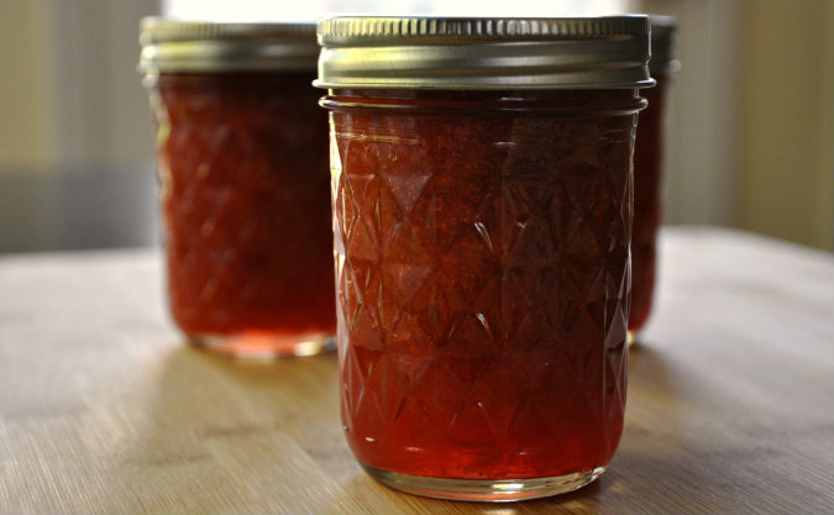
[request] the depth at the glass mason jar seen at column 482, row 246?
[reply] I'd estimate 0.370 meters.
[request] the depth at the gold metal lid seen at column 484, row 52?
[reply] I'd estimate 0.358 meters.
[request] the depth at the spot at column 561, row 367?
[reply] I'd estimate 0.379 meters.
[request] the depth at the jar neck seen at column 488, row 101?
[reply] I'd estimate 0.363 meters.
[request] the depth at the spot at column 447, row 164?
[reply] I'd estimate 0.369 meters.
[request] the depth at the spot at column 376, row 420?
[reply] I'd estimate 0.391 meters.
